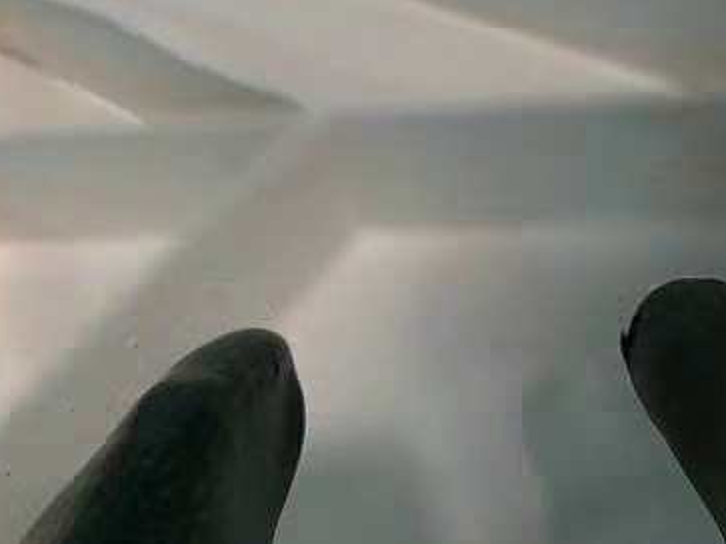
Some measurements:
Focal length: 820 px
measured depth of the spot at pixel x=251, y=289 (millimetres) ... 148
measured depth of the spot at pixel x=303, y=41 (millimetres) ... 187
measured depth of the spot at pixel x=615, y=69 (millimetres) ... 162
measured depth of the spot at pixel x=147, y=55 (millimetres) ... 181
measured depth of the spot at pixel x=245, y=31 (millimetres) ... 193
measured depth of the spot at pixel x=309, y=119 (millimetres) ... 155
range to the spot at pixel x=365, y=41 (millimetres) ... 183
